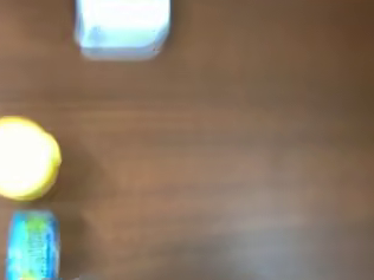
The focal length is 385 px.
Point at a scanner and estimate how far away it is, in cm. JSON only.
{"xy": [121, 10], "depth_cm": 36.1}
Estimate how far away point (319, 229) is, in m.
0.481
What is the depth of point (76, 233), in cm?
38.5
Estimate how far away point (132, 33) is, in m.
0.392
